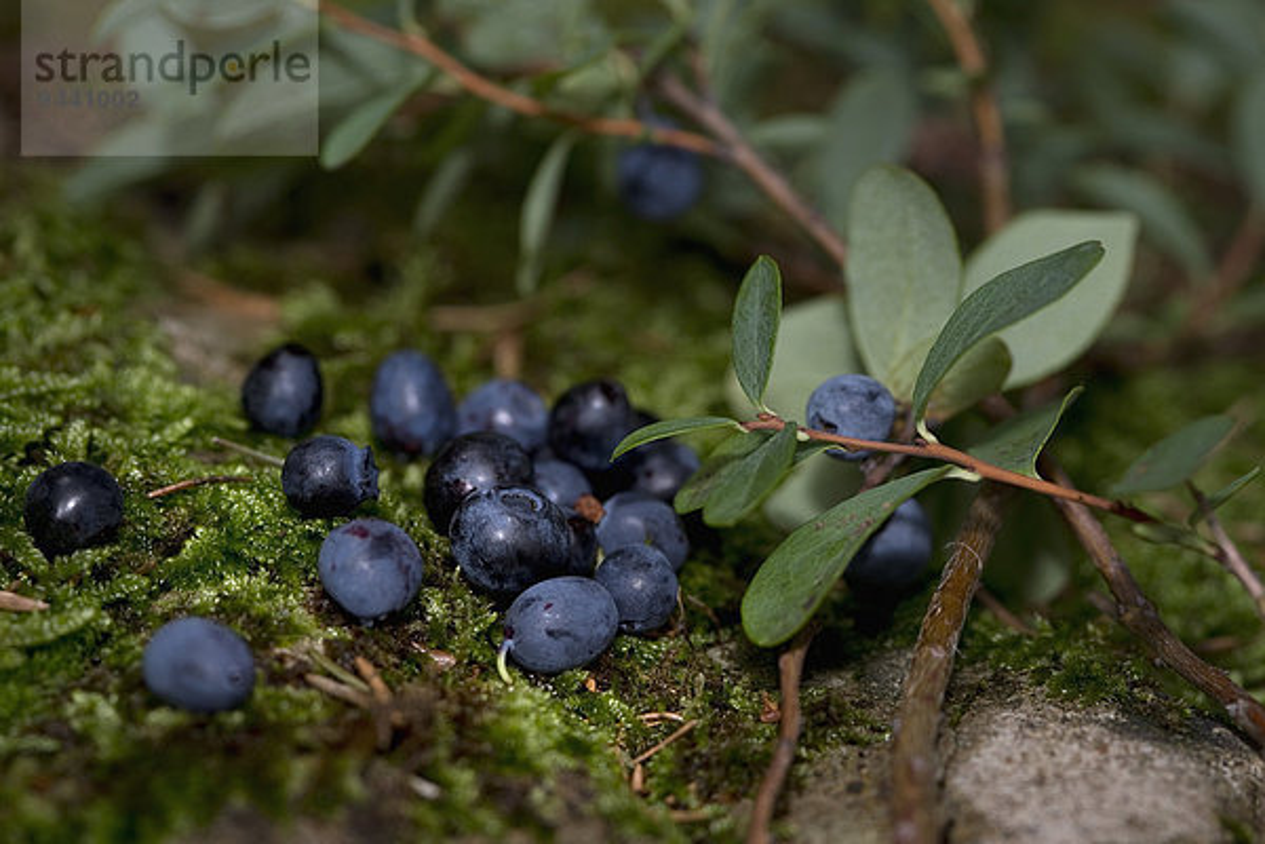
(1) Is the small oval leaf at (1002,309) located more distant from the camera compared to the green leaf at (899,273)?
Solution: no
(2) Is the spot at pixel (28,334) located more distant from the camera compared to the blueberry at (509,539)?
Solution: yes
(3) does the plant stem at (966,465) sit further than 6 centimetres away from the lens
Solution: yes
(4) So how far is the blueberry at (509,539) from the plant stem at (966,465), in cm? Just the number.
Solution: 3.5
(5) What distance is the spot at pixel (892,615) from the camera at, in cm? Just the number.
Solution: 13.4
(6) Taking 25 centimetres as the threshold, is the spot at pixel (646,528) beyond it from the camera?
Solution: no
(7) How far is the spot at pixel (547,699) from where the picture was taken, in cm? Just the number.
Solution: 11.6
